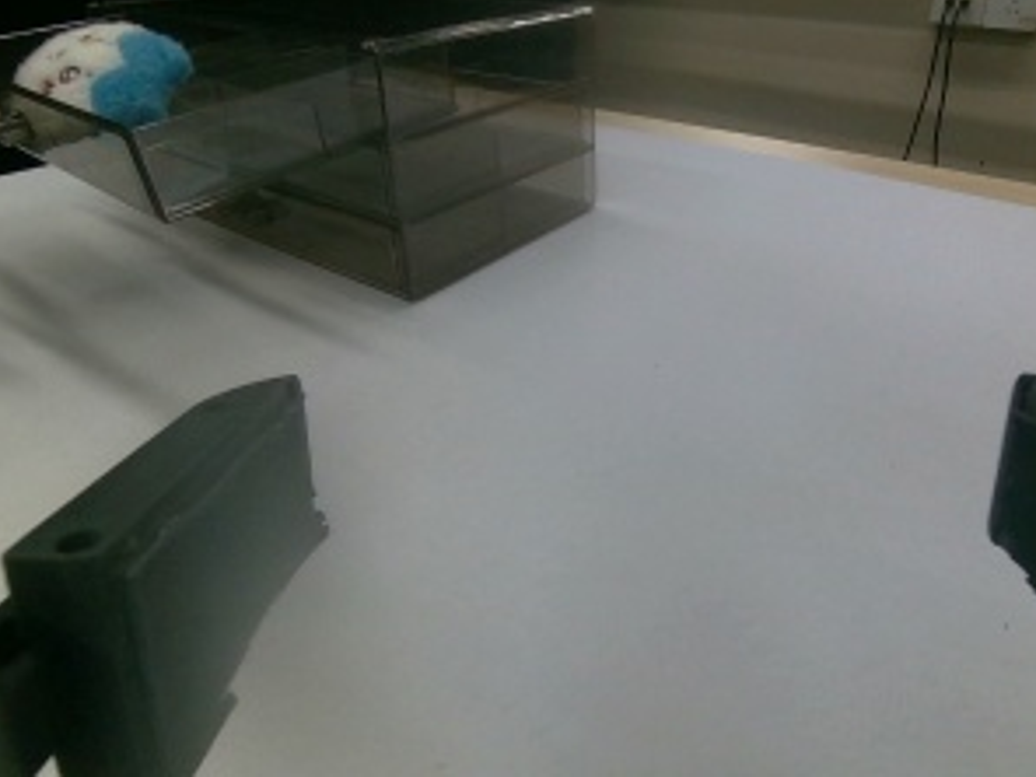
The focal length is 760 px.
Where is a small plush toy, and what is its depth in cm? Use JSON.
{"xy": [106, 68], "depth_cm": 29.3}
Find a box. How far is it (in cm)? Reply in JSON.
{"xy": [376, 134], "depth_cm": 28.8}
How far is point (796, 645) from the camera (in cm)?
17.7
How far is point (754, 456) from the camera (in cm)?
23.6
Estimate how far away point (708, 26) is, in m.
1.525
